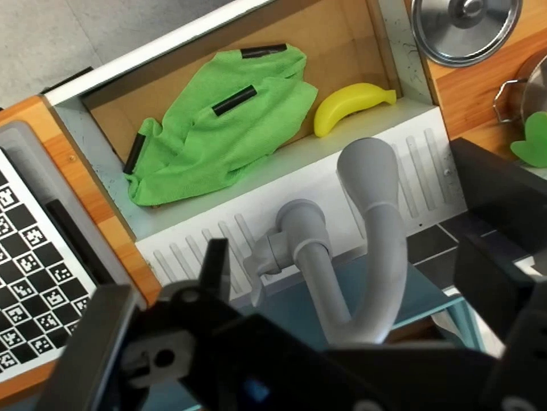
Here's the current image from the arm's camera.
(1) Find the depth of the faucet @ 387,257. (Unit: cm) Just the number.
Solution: 22.7
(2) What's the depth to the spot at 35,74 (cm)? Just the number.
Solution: 87.4
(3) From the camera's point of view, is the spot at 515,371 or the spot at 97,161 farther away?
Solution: spot at 97,161
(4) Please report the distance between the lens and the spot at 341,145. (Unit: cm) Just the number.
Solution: 41.4
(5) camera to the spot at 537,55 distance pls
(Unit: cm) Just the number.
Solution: 36.9
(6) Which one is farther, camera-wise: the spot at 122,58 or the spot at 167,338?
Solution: spot at 122,58
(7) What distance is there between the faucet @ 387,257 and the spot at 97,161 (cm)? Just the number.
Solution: 30.9
